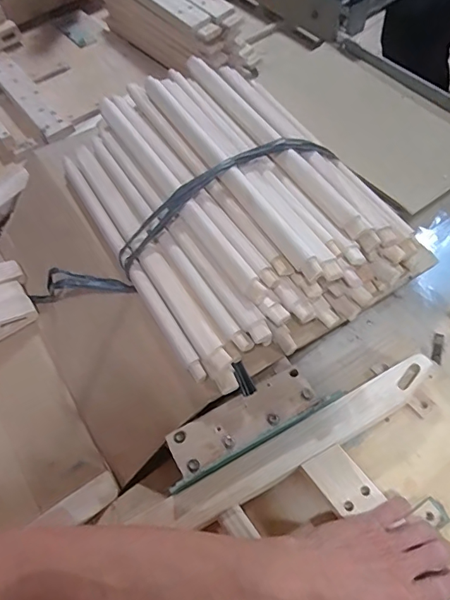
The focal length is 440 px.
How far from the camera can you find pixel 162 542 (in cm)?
35.7

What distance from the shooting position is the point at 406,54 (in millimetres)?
1279

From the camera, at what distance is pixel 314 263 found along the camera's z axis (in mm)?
478

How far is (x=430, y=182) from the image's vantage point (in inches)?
29.45

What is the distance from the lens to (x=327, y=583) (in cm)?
37.0

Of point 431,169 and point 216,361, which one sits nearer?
point 216,361

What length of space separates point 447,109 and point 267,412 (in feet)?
2.171

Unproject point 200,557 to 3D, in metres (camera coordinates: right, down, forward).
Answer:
(-0.020, 0.211, 0.359)

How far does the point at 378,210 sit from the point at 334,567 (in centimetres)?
41.2

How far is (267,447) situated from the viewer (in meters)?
0.481

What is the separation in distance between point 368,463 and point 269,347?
0.174m

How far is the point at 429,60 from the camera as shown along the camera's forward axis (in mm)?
1293

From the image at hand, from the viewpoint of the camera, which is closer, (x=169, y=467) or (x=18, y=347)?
(x=169, y=467)

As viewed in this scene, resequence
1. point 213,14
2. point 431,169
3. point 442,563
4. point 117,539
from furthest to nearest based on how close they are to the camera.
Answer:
point 213,14 > point 431,169 > point 442,563 > point 117,539

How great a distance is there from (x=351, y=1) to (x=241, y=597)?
3.557ft

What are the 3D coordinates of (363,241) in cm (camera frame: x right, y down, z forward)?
(16.6, -7.0, 52.9)

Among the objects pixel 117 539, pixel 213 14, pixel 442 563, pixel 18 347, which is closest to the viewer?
pixel 117 539

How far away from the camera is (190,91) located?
0.658m

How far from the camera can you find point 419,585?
382 mm

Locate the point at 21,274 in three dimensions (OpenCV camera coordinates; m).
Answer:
(-0.306, -0.038, 0.665)

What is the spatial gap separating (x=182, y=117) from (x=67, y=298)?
312mm

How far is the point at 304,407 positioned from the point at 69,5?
1154mm

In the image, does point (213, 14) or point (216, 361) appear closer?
point (216, 361)
